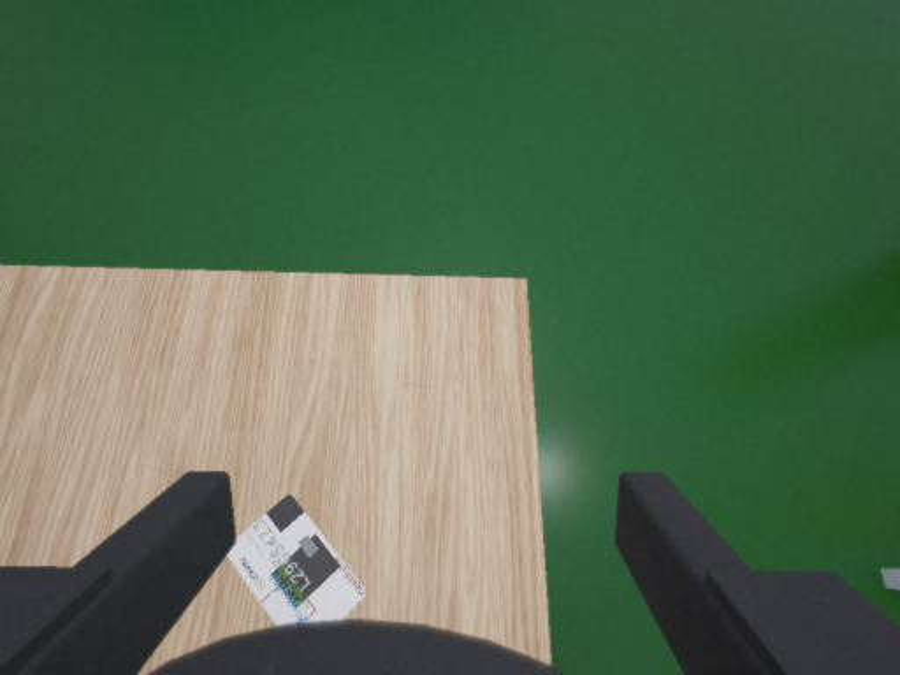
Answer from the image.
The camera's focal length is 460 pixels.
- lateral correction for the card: Left
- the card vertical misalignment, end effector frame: Down by 13.7 centimetres
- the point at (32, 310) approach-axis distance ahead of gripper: 23.5 centimetres
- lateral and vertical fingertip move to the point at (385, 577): Left by 3.8 centimetres, down by 14.4 centimetres
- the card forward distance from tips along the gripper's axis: 15.2 centimetres
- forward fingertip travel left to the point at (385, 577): 15.4 centimetres
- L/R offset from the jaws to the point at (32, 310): Left by 32.4 centimetres
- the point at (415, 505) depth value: 32.8 centimetres
